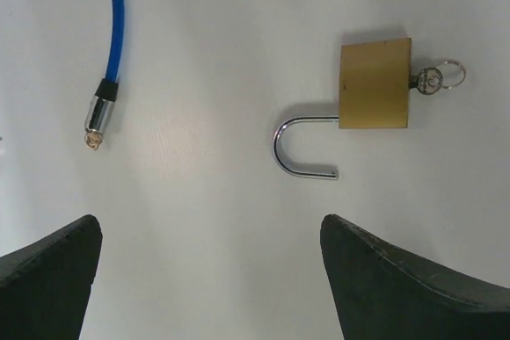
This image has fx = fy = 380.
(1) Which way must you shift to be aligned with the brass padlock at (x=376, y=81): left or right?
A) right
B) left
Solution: A
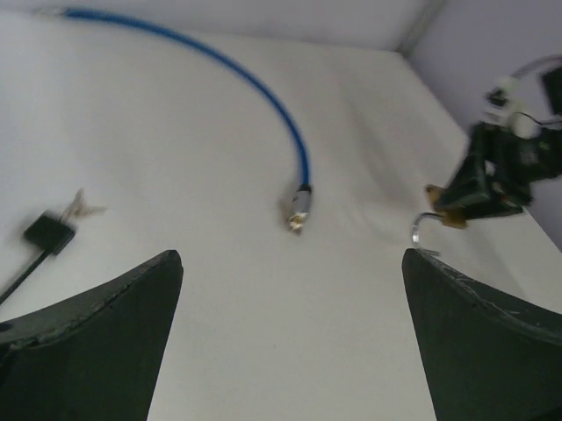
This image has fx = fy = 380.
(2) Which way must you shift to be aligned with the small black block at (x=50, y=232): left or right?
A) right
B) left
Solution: B
